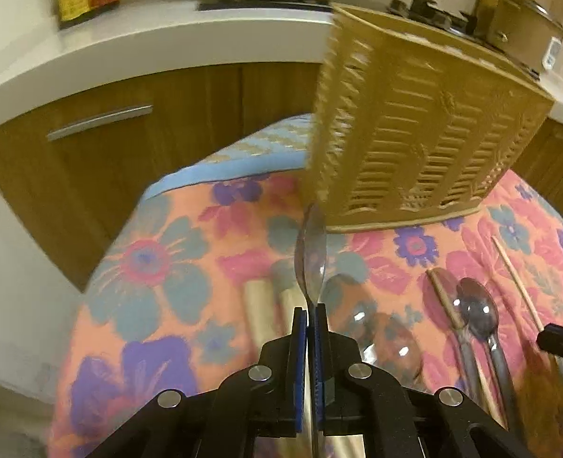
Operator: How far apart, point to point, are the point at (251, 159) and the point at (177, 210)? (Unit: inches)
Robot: 3.2 in
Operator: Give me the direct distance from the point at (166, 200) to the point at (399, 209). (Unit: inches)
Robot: 7.1 in
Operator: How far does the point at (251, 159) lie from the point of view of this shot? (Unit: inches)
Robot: 9.9 in
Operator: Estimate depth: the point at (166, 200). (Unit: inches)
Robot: 8.5 in
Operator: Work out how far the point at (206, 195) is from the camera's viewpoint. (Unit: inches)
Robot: 8.7 in
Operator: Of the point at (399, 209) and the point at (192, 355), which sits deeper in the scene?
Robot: the point at (399, 209)
